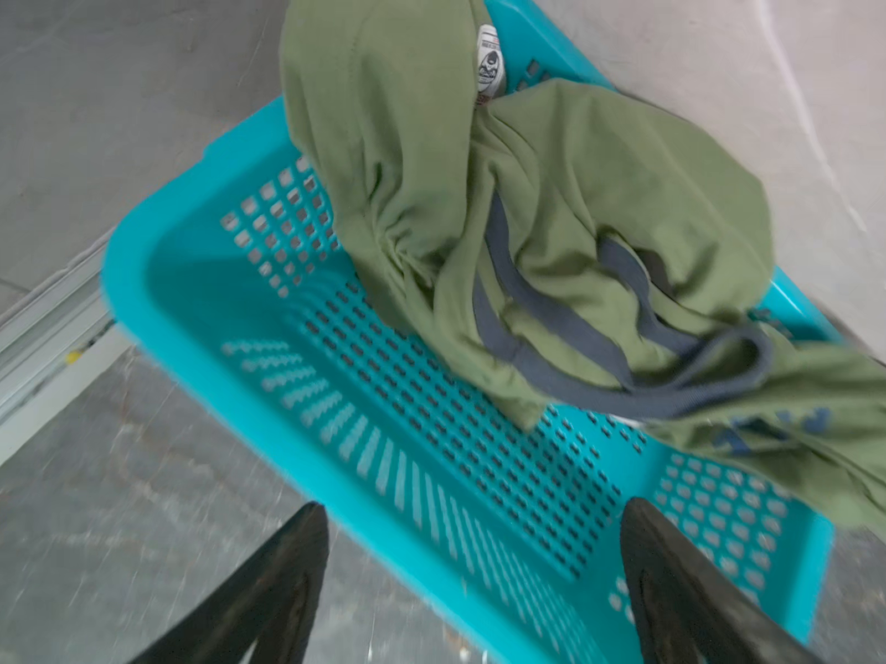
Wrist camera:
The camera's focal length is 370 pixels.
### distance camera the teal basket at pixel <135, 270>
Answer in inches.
5.4 inches

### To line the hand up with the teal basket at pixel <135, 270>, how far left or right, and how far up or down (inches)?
Left: 4.9 inches and up: 1.6 inches

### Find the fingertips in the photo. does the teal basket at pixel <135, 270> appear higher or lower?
Higher

